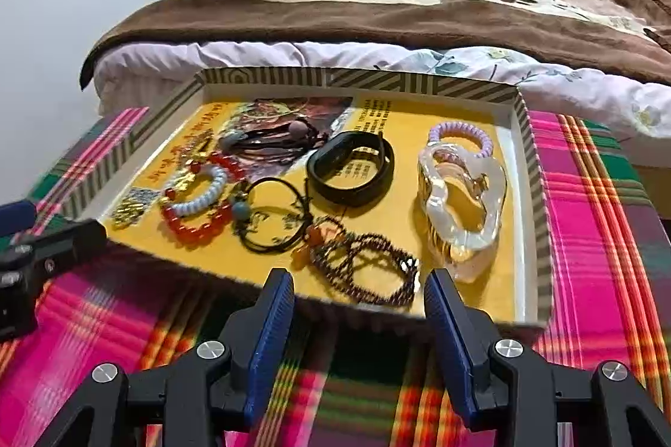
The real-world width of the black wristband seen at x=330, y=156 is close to 2.3 in.
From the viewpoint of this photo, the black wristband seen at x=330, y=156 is 10.2 in away.
